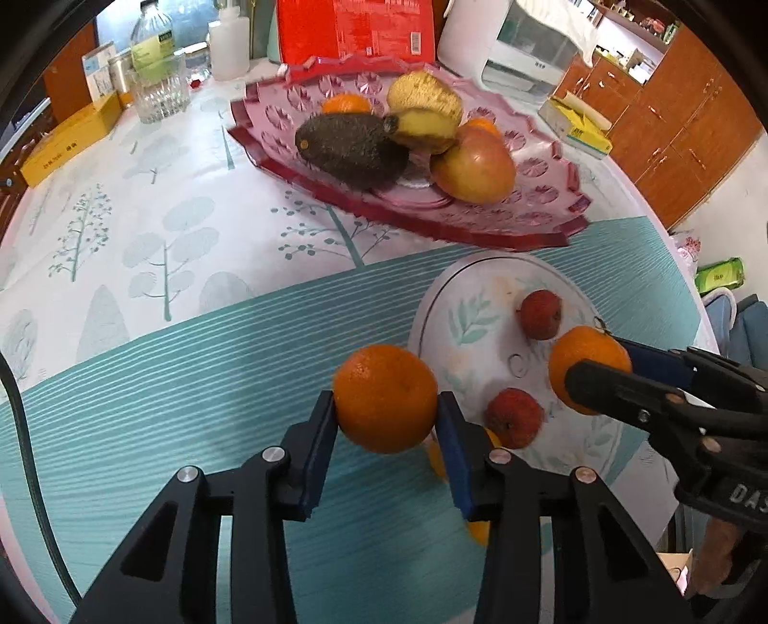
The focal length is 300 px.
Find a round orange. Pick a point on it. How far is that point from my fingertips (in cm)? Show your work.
Where the fingertips would meet: pixel (381, 402), depth: about 13.1 cm
Round orange: pixel (385, 390), depth: about 10.6 cm
Ahead = object depth - fingertip depth = 10.6 - 13.1 = -2.5 cm
Right of the fingertips: about 0.1 cm
Down from the fingertips: about -1.1 cm
Total distance = sqrt(ahead^2 + right^2 + down^2) = sqrt((-2.5)^2 + 0.1^2 + (-1.1)^2) = 2.7 cm
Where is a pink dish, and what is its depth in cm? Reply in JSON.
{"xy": [545, 207], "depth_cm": 18.4}
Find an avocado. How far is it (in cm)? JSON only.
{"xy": [350, 146], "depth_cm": 16.2}
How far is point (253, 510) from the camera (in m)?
0.054
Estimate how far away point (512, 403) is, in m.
0.139
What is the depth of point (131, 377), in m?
0.128
